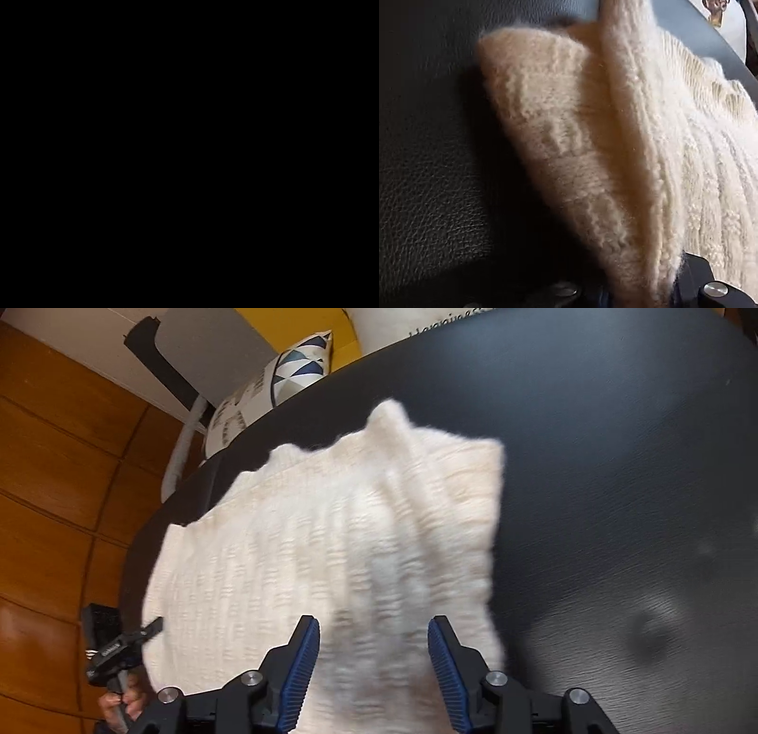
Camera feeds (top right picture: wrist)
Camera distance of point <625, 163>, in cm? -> 9.9 centimeters.
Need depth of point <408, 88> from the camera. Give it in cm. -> 11.1 centimeters.
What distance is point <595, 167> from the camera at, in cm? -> 9.8 centimeters.
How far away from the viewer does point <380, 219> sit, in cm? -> 9.0 centimeters.
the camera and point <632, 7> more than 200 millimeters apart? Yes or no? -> No.
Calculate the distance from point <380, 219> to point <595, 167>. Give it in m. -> 0.079 meters.
